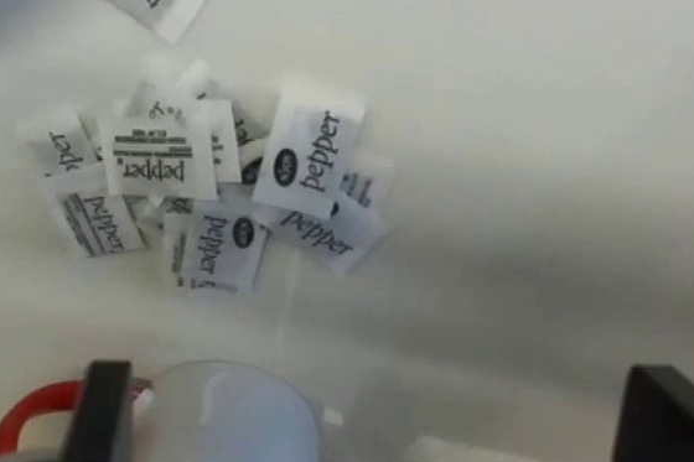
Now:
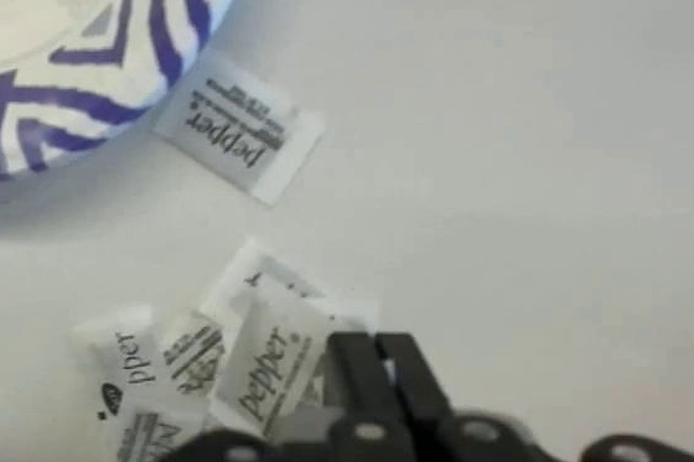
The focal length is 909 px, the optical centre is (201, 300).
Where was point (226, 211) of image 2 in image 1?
[134, 44]
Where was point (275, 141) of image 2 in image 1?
out of view
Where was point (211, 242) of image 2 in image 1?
[121, 72]
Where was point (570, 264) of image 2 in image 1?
[457, 121]
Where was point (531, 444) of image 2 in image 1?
on the gripper
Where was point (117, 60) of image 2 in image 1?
out of view
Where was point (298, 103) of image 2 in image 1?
out of view
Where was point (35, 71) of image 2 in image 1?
out of view
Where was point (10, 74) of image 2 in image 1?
out of view
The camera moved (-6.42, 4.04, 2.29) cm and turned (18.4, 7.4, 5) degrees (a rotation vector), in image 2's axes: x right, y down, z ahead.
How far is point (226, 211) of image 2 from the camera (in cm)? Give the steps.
In image 1: (134, 44)
Lens distortion: small
With the camera's turn undone = (134, 44) rotated by (-18.4, -7.4, -5) degrees = (9, 352)
Parallax in x = 9 - 226 = -217 px
Pixels from centre = 9 - 201 = -192 px
Depth = (focal length * move right - pixels from centre * move ahead) / parallax = (909 * (-6.42) - (-192) * 2.29) / (-217) = (-5835.78 - (-439.68)) / (-217) = -5396.1 / (-217) = 24.9 cm
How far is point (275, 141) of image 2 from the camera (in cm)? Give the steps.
In image 1: out of view, so can't triangulate
Estimated depth ~ 24.1 cm
